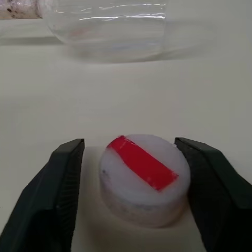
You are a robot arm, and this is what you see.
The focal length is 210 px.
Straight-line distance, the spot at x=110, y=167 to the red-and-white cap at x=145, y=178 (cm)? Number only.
1.4
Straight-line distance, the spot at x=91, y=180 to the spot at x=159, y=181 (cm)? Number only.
3.2
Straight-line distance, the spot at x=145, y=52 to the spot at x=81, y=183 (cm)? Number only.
11.7
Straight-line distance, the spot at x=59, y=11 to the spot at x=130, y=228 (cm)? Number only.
15.3
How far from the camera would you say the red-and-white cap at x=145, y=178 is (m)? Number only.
0.075
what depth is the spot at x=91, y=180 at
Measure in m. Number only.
0.091
